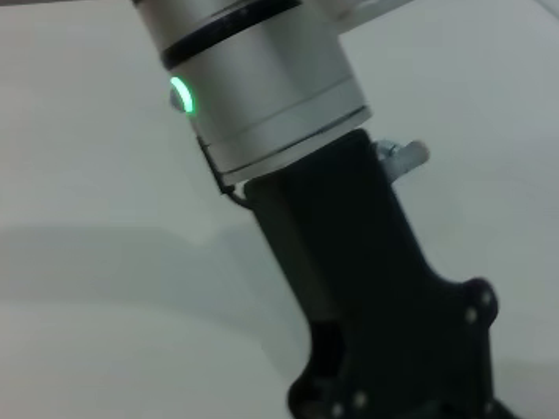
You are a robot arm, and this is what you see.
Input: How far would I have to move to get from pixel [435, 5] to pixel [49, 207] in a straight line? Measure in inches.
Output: ~14.9 inches
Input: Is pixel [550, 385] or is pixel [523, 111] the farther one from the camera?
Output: Pixel [523, 111]
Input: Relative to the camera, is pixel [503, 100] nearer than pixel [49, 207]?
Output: No
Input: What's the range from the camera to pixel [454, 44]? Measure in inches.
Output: ~28.0 inches
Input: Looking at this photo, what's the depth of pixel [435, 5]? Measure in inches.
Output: ~30.1 inches
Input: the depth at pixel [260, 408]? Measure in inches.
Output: ~16.2 inches
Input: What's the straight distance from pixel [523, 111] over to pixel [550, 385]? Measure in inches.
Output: ~10.1 inches
